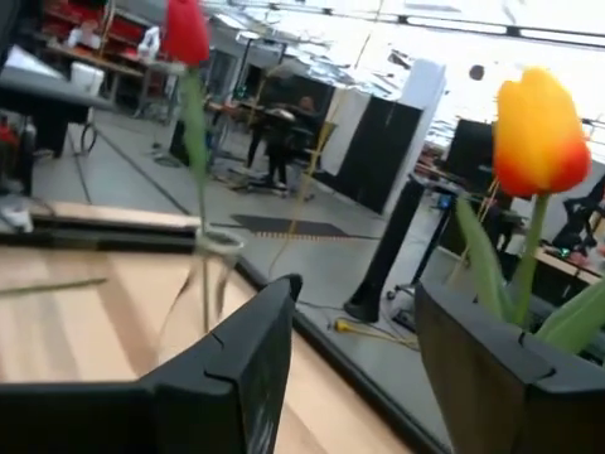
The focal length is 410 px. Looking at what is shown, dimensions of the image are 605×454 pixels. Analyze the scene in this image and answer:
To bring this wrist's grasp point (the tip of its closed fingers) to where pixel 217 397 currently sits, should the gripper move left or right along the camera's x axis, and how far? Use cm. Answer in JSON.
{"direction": "left", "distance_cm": 2.5}

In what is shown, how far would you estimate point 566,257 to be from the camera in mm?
2612

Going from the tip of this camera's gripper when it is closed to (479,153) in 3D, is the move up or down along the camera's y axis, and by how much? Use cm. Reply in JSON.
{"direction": "up", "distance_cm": 57.1}

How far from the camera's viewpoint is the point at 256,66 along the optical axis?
17.141ft

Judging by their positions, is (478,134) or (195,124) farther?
(478,134)

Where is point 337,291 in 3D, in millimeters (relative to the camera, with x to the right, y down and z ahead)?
(272, 501, 3146)

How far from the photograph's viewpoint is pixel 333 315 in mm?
2773

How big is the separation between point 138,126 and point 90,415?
6.23 metres

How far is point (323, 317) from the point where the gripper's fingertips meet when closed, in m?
2.68

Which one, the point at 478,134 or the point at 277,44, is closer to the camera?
the point at 478,134

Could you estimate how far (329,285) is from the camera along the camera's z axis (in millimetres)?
3206

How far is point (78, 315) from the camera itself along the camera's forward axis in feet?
1.45

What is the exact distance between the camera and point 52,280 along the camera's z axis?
48.4cm

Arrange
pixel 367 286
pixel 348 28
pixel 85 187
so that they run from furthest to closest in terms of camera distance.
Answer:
1. pixel 348 28
2. pixel 85 187
3. pixel 367 286

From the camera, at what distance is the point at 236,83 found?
5254mm

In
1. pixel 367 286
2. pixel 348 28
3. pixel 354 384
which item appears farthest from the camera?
pixel 348 28

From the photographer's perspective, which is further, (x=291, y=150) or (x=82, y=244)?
(x=291, y=150)

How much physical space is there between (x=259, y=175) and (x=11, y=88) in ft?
14.97

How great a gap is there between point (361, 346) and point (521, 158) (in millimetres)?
2508

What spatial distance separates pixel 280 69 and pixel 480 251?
5398 mm

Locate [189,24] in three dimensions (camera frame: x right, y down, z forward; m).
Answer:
(-0.082, -0.148, 0.300)

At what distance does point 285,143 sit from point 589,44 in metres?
3.27

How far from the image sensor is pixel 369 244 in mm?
4782

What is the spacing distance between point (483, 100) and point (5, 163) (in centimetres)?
476.9

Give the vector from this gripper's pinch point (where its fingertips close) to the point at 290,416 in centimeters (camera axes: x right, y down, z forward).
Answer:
(-2.6, 17.0, 29.5)

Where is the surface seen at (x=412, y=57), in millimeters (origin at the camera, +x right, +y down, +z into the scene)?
(1317, -2019, 4800)

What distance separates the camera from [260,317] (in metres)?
0.08
